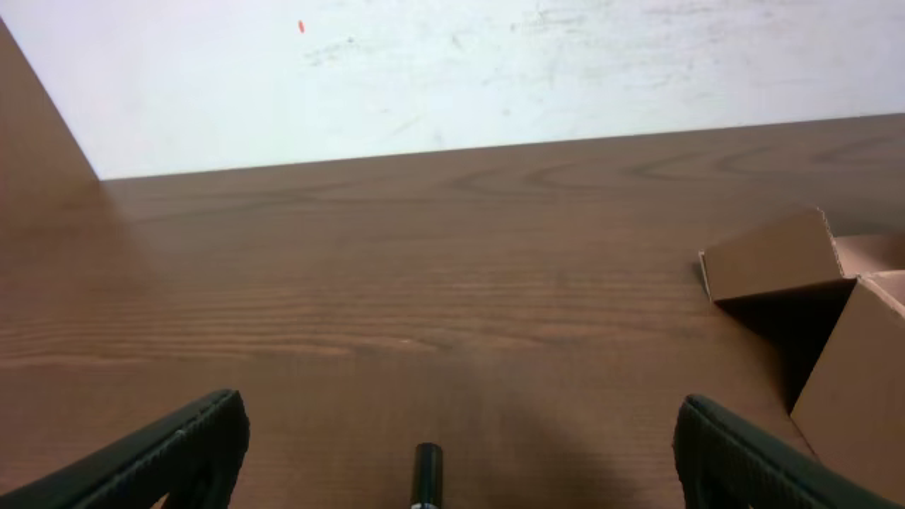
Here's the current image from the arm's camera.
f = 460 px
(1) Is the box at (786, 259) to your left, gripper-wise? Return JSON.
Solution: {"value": false}
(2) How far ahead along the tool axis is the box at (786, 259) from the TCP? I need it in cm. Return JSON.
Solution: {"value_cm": 14.6}
